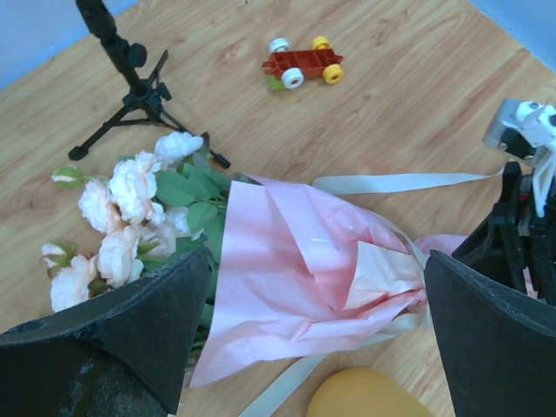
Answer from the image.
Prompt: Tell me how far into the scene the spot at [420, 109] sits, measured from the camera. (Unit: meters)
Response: 0.526m

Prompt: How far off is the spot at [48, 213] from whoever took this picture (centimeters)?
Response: 48.2cm

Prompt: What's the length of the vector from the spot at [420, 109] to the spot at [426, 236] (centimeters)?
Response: 19.1cm

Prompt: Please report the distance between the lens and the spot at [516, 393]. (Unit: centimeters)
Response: 7.5cm

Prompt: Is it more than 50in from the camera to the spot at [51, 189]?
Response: Nope

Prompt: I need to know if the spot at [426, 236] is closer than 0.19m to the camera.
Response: Nope

